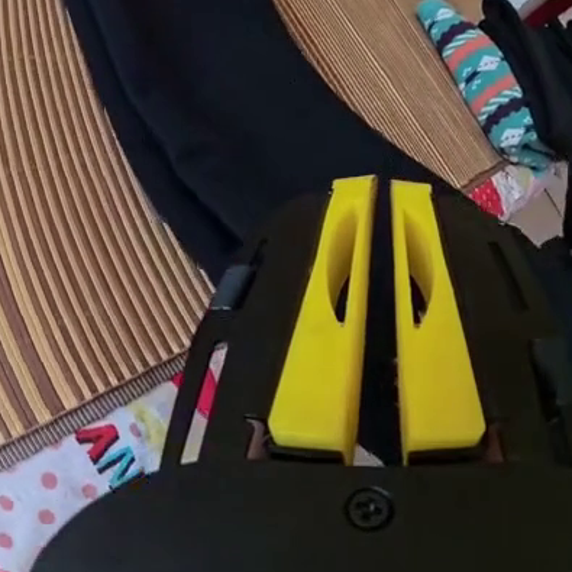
the spot at pixel [34, 141] or the spot at pixel [361, 13] in front: spot at pixel [34, 141]
the spot at pixel [139, 213] vs the spot at pixel [76, 456] closest: spot at pixel [76, 456]
camera-to-spot at pixel [506, 34] distance (inches): 25
the spot at pixel [28, 103] depth value (inches): 11
